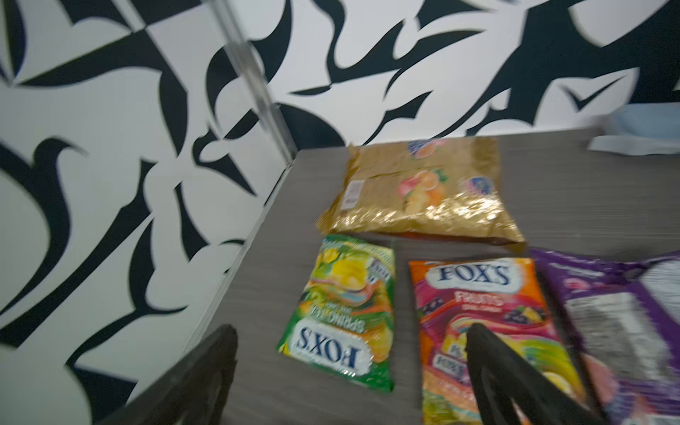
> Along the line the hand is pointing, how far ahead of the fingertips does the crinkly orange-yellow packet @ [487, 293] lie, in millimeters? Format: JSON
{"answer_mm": 124}
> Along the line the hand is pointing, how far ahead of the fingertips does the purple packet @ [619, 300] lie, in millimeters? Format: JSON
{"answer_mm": 100}
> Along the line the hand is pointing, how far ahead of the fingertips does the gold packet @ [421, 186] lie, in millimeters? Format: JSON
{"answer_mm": 232}
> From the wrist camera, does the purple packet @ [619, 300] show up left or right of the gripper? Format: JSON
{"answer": "right"}
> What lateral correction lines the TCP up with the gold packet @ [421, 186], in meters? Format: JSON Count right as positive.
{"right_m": 0.101}
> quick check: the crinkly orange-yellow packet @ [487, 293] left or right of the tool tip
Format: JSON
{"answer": "right"}
